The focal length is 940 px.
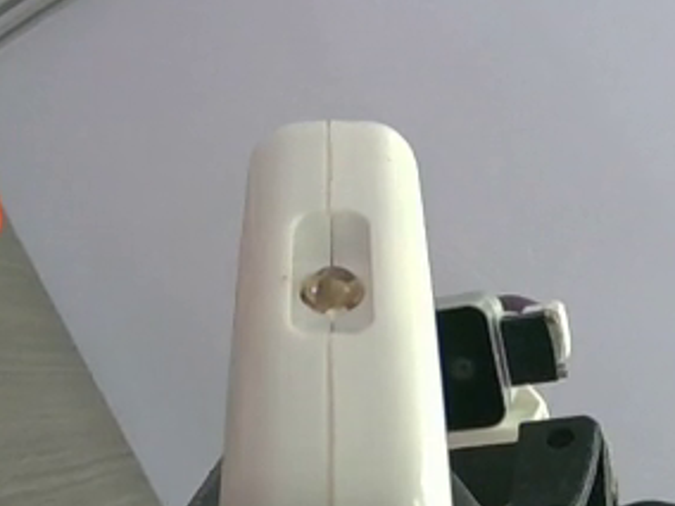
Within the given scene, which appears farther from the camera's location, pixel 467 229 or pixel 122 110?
pixel 122 110

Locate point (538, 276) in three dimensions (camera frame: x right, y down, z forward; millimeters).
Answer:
(170, 21, 790)

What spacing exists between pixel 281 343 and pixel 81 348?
0.803 metres

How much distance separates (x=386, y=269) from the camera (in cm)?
8.3

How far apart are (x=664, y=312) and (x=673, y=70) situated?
206mm

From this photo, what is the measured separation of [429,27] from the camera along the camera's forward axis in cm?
84.3

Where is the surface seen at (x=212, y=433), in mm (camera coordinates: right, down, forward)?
(-110, 159, 814)

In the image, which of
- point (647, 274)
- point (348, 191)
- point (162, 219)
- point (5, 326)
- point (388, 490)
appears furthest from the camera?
point (162, 219)

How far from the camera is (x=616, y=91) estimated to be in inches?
31.74

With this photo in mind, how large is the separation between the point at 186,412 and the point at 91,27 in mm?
369

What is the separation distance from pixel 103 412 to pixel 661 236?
0.491 meters

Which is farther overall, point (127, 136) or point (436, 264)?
point (127, 136)

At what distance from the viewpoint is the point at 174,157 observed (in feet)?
2.824

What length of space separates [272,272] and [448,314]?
0.216 meters

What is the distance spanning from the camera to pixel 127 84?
0.881 metres

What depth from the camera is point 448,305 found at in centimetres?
29.6

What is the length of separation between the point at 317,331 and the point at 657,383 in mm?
739

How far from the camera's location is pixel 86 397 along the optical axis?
763mm

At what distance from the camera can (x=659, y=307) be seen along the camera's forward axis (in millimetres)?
770

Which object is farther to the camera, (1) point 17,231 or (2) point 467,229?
(1) point 17,231

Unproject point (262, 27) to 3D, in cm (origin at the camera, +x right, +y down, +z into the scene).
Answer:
(-6.7, -20.1, 86.8)

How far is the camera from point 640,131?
0.797 m

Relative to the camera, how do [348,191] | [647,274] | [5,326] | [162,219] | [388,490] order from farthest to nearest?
1. [162,219]
2. [647,274]
3. [5,326]
4. [348,191]
5. [388,490]
